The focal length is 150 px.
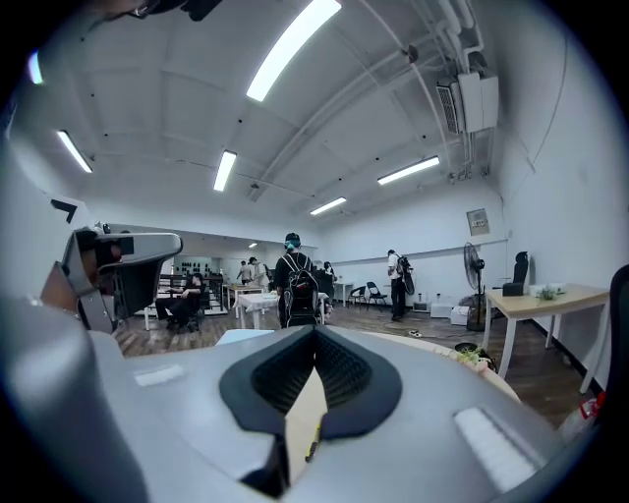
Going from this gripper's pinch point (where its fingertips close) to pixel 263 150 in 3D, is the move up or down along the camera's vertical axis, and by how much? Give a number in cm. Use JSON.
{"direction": "up", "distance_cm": 217.8}

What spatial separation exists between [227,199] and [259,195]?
96.6cm

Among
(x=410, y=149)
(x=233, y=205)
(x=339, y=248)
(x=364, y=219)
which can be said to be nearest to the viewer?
(x=410, y=149)

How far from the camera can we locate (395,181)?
3425 mm

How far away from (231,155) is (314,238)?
4.40 m

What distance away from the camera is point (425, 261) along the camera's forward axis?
3.44m

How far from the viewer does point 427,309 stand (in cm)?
311.7

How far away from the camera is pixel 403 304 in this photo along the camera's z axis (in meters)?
3.06

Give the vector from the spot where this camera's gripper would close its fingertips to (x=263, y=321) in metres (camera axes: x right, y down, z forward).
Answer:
(-1.182, 1.642, 3.151)

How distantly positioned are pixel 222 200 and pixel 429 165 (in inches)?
198.02

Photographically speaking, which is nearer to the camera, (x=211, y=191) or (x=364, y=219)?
(x=211, y=191)

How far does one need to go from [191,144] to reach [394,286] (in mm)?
5383

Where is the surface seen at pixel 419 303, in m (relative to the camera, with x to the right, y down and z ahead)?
(2.782, 1.372, 3.306)

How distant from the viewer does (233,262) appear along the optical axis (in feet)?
19.51

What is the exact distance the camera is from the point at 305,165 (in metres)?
3.17

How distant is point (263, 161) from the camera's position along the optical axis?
301.5 cm

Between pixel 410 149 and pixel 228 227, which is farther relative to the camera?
pixel 228 227

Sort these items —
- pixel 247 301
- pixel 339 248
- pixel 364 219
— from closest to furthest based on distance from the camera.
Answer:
pixel 247 301 → pixel 364 219 → pixel 339 248

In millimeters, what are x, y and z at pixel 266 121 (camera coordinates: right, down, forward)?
(-808, -2250, 2016)

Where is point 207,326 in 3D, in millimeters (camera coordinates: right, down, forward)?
(-2130, 1527, 2426)

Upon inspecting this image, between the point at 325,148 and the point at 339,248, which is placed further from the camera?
the point at 339,248

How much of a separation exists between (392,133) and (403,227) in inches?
100.26

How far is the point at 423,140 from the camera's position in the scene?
213.9 cm

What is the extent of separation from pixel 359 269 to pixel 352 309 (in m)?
1.43

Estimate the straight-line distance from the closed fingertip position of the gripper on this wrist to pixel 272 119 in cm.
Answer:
305.7

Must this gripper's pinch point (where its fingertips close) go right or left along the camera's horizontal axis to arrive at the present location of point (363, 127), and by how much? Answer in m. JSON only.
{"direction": "right", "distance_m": 0.888}

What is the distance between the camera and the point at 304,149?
2507 mm
